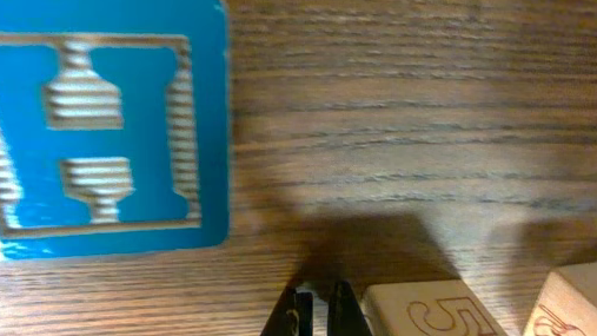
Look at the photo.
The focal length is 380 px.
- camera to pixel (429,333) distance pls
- The camera is 8.6 centimetres from pixel (429,333).
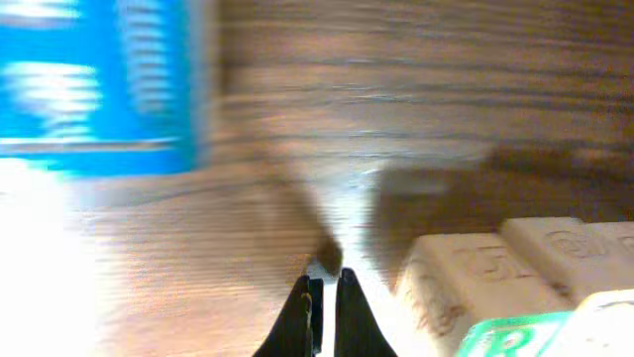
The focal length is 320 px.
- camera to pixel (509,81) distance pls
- The camera is 8.2 centimetres from pixel (509,81).
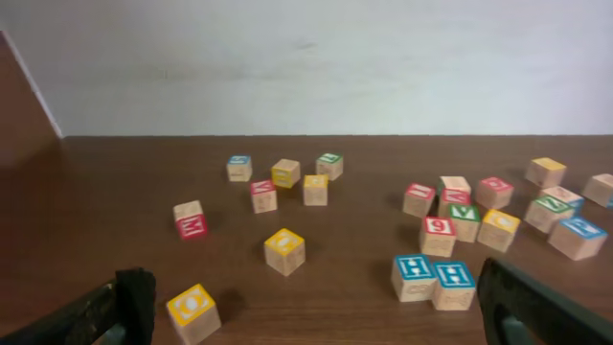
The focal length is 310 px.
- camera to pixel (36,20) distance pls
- The camera is 55.1 centimetres from pixel (36,20).
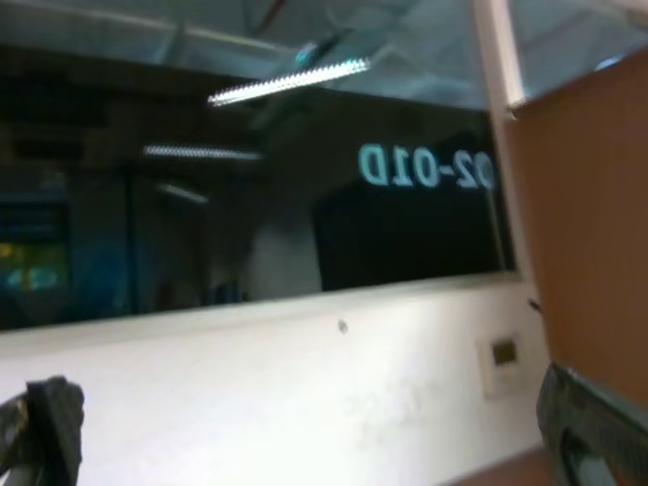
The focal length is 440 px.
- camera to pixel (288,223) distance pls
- The camera is 82.7 centimetres from pixel (288,223).
